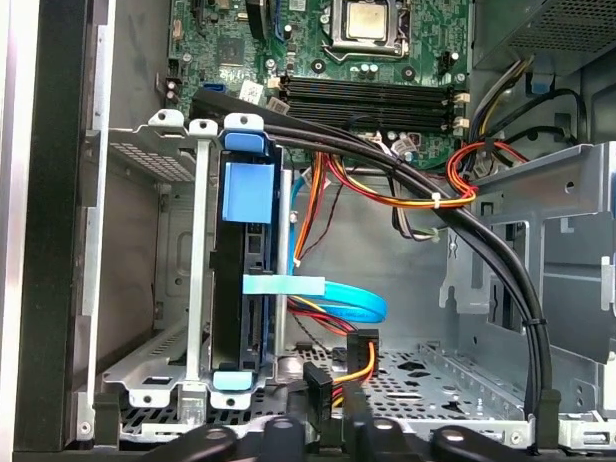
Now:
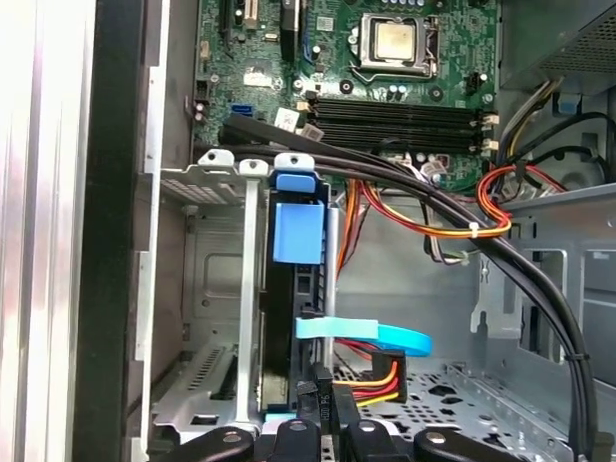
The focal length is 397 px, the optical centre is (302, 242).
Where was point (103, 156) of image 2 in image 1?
[49, 112]
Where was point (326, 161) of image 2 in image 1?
[291, 133]
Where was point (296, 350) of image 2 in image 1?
[246, 310]
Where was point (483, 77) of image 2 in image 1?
[454, 56]
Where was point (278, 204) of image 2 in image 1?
[227, 163]
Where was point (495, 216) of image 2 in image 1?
[461, 190]
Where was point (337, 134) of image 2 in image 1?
[309, 112]
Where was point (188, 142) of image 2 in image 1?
hidden
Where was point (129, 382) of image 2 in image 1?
[75, 337]
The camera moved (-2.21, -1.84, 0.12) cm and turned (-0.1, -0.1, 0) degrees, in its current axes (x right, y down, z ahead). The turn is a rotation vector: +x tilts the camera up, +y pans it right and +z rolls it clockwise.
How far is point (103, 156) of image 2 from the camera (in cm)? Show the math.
In image 1: (49, 112)
Lens distortion: small
Corrected for the turn = (49, 112) rotated by (0.1, 0.1, 0) degrees = (50, 111)
Disparity in x = 50 − 103 = -53 px
Pixels from centre = 50 − 302 = -252 px
Depth = (focal length × move right − pixels from centre × move ahead) / disparity = (397 × (-2.21) − (-252) × 0.12) / (-53) = (-877.37 − (-30.24)) / (-53) = -847.13 / (-53) = 16.0 cm
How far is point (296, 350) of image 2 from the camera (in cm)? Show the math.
In image 1: (246, 310)
Lens distortion: small
Corrected for the turn = (246, 310) rotated by (0.1, 0.1, 0) degrees = (247, 309)
Disparity in x = 247 − 296 = -49 px
Pixels from centre = 247 − 302 = -55 px
Depth = (focal length × move right − pixels from centre × move ahead) / disparity = (397 × (-2.21) − (-55) × 0.12) / (-49) = (-877.37 − (-6.6)) / (-49) = -870.77 / (-49) = 17.8 cm
